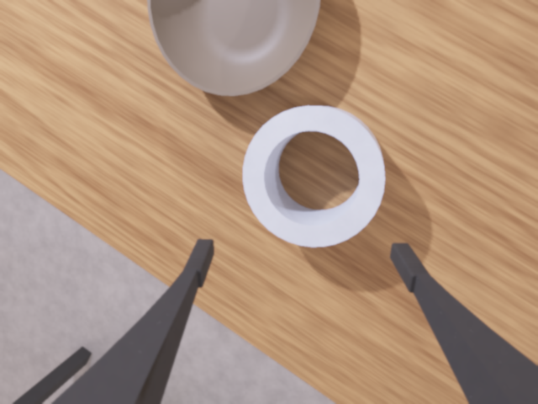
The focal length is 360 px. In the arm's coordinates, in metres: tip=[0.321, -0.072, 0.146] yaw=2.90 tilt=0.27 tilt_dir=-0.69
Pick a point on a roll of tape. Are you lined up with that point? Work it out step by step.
Roll of tape: pixel (298, 216)
Where the gripper would land: (340, 173)
Error right in the picture ~ -0.031 m
Error up in the picture ~ -0.034 m
Picture right, in the arm's axes = (cos(yaw), sin(yaw)) = (cos(2.90), sin(2.90)) = (-0.971, 0.239)
Picture up, in the arm's axes = (-sin(yaw), cos(yaw)) = (-0.239, -0.971)
Move = error right * picture right + error up * picture up = -0.031 * (-0.971, 0.239) + (-0.034) * (-0.239, -0.971) = (0.038, 0.026) m
New position = tip + move = (0.321, -0.072) + (0.038, 0.026) = (0.359, -0.046) m
Distance to move = sqrt(0.038**2 + 0.026**2) = 0.046 m
Lined up (within 0.02 m)? 0.046 >= 0.02, so no
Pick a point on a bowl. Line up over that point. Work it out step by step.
Bowl: pixel (232, 40)
Where the gripper would land: (340, 173)
Error right in the picture ~ -0.100 m
Error up in the picture ~ 0.113 m
Picture right, in the arm's axes = (cos(yaw), sin(yaw)) = (cos(2.90), sin(2.90)) = (-0.971, 0.239)
Picture up, in the arm's axes = (-sin(yaw), cos(yaw)) = (-0.239, -0.971)
Move = error right * picture right + error up * picture up = -0.100 * (-0.971, 0.239) + 0.113 * (-0.239, -0.971) = (0.070, -0.134) m
New position = tip + move = (0.321, -0.072) + (0.070, -0.134) = (0.391, -0.206) m
Distance to move = sqrt(0.070**2 + (-0.134)**2) = 0.151 m
Lined up already (within 0.02 m)? 0.151 >= 0.02, so no
